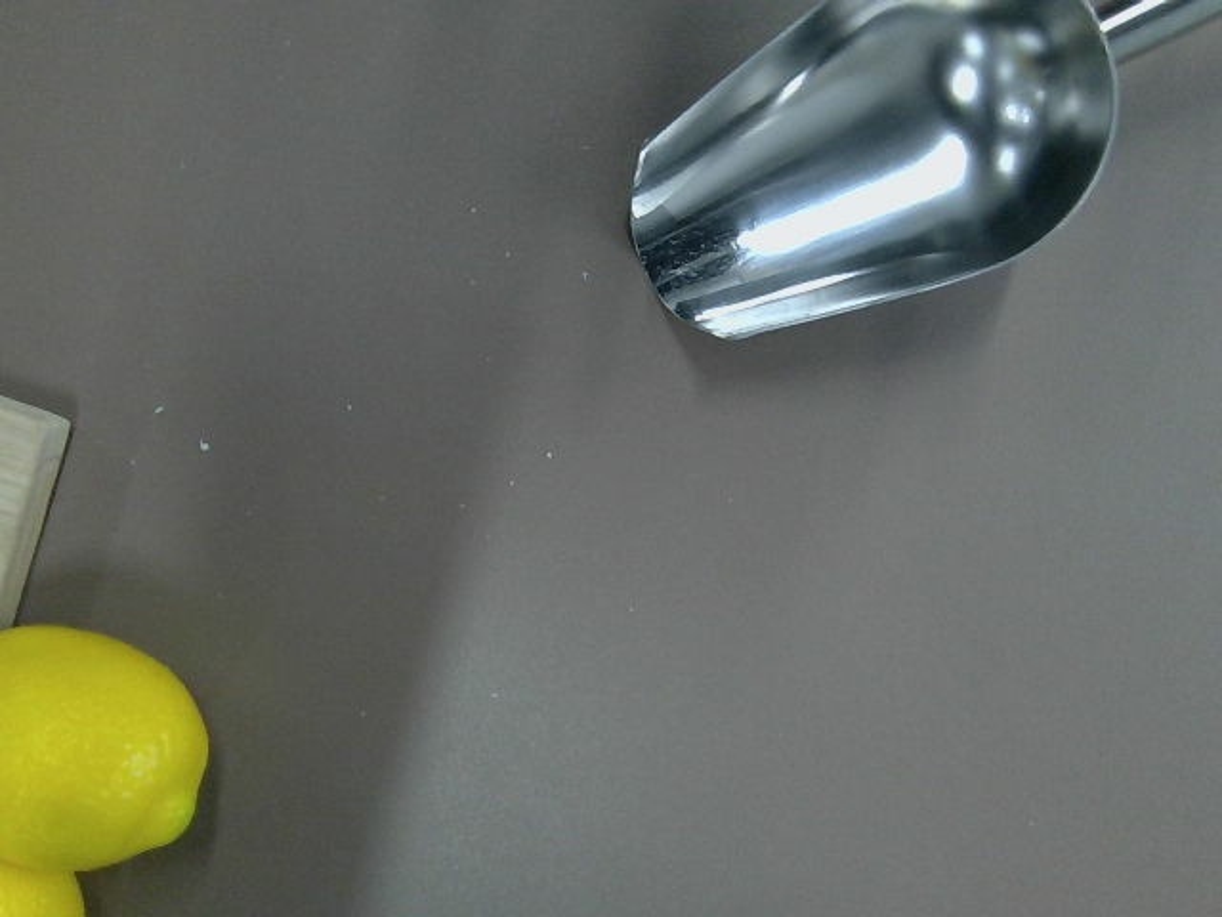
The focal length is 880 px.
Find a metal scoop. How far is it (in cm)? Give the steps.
Position in the image: (877, 163)
Opposite edges: (631, 207), (1118, 86)
Span in pixels = sqrt((1118 - 631)^2 + (207 - 86)^2) = 502 px
Physical span ≈ 15.2 cm
Depth = focal length * physical span / span in pixels = 880 * 15.2 / 502 = 26.6 cm
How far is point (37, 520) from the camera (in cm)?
29.9
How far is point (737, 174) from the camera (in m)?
0.287
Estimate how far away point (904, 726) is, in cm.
31.6
